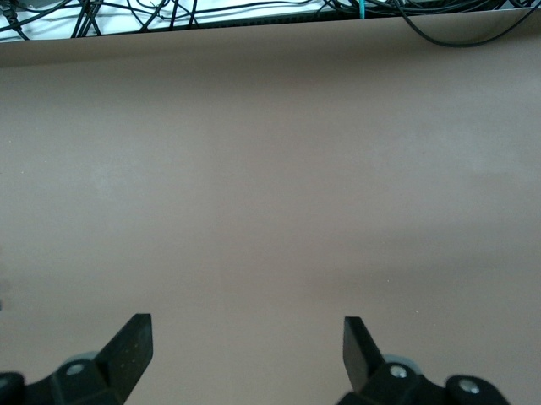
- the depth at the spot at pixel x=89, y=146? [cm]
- About 57.0 cm
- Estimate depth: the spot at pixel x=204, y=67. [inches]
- About 22.5 in
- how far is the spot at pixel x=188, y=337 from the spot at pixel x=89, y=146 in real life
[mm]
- About 384 mm
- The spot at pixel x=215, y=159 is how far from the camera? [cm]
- About 57.6 cm
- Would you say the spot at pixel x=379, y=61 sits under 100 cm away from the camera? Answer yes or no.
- Yes
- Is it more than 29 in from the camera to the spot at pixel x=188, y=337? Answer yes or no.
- No
